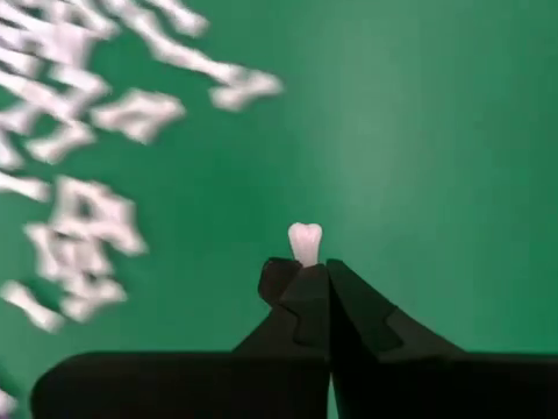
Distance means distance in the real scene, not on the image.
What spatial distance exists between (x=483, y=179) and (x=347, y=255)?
7.5 centimetres

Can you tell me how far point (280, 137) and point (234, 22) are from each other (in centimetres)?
5.5

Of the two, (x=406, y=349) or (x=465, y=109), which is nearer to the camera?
(x=406, y=349)

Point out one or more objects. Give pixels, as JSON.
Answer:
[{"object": "small white plastic bone", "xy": [306, 242]}]

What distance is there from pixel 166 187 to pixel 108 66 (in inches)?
2.33

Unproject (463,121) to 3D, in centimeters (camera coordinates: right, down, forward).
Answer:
(8.7, -4.1, 17.5)

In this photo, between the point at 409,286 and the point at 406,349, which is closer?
the point at 406,349

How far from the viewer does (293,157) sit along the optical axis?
0.18 m

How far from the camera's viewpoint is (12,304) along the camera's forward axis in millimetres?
178

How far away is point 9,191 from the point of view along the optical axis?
0.17 metres

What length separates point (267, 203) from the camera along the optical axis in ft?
0.58

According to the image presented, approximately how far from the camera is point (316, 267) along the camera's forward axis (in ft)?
0.32

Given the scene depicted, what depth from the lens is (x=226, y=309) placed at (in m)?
0.18

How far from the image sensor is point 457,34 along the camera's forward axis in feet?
0.56

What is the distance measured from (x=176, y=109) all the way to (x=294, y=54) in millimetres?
59

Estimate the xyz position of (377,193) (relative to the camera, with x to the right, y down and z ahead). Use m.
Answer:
(0.047, -0.007, 0.178)

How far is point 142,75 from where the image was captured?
6.69 inches
